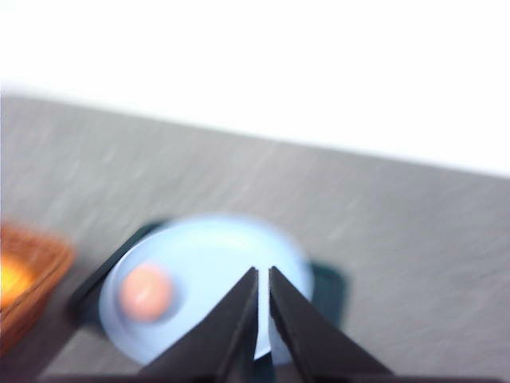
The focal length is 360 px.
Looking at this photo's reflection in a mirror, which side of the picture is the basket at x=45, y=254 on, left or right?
right
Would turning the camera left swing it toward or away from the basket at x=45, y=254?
toward
